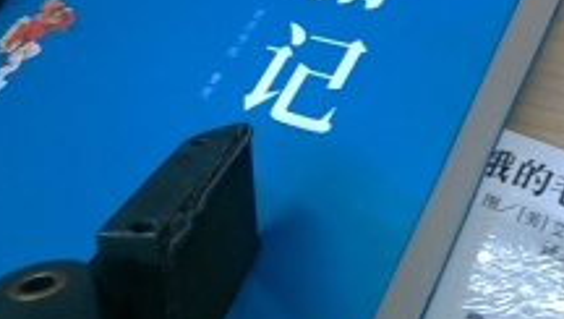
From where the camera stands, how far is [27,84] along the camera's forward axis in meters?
0.15

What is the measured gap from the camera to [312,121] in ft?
0.38

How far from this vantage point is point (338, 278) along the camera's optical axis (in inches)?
3.82

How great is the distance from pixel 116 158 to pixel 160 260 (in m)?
0.06

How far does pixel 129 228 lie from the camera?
2.56 inches

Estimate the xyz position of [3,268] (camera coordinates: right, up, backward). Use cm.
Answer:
(-4.8, -1.9, -11.1)

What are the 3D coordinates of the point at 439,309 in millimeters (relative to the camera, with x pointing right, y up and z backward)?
(34, -32, -120)

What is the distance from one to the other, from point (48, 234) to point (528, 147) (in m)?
0.10

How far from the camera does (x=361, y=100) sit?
0.11m

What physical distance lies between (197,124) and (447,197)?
51 millimetres

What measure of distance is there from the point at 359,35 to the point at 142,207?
67 millimetres

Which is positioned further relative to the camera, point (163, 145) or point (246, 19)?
point (246, 19)

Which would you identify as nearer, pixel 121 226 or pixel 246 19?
pixel 121 226

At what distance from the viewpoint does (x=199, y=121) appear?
0.377 feet

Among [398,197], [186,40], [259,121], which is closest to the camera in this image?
[398,197]

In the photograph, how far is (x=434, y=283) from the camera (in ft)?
0.39

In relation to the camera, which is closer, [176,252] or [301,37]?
[176,252]

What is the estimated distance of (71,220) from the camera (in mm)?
111

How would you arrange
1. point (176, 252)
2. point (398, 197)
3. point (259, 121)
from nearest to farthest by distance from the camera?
1. point (176, 252)
2. point (398, 197)
3. point (259, 121)

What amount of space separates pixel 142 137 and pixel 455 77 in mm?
62

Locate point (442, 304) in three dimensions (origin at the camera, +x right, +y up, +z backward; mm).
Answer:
(35, -31, -121)

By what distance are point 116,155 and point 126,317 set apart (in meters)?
0.05

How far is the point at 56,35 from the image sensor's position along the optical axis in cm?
16.1
